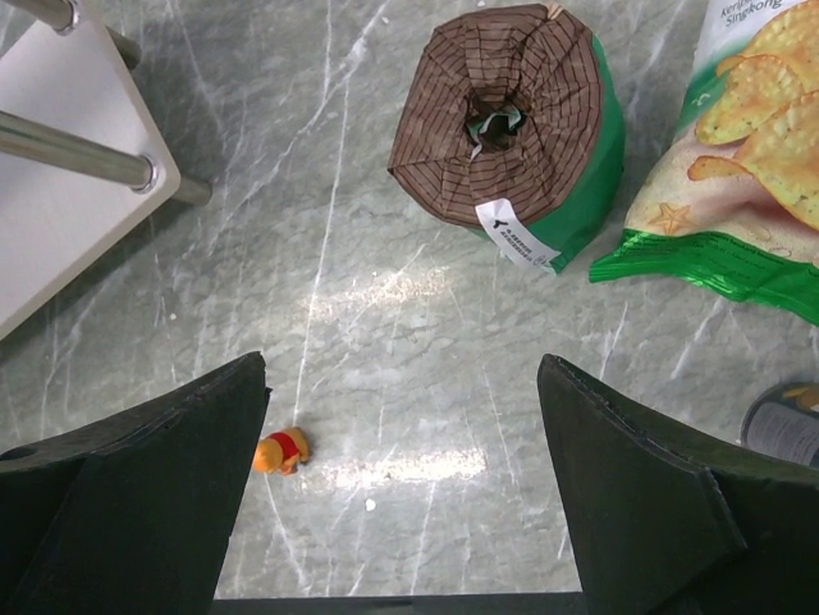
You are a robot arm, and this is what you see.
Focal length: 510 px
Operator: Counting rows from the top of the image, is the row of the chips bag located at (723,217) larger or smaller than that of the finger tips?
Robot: The row number is smaller for the chips bag located at (723,217).
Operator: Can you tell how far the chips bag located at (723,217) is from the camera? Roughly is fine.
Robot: The estimated depth of the chips bag located at (723,217) from the camera is 26 cm.
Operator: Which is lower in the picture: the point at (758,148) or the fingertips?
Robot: The fingertips are lower in the picture.
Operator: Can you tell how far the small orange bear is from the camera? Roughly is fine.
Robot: The estimated depth of the small orange bear from the camera is 39 cm.
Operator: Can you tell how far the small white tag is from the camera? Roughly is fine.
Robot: The estimated depth of the small white tag from the camera is 26 cm.
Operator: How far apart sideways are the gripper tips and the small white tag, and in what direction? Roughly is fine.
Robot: The side-to-side move that centers the gripper on the small white tag is 5 cm to the right.
